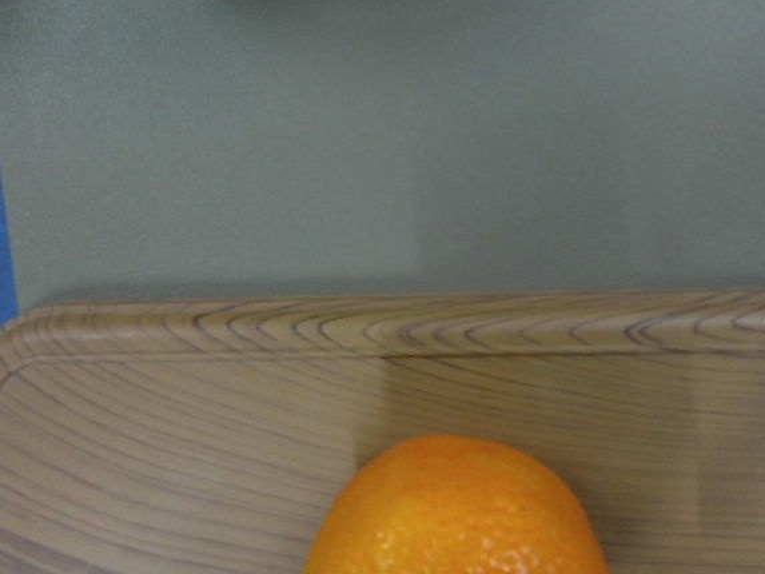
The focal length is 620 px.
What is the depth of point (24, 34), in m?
0.181
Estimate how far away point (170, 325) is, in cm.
17.0
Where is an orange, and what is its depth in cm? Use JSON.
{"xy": [441, 503], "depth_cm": 12.3}
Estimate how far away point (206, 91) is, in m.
0.179
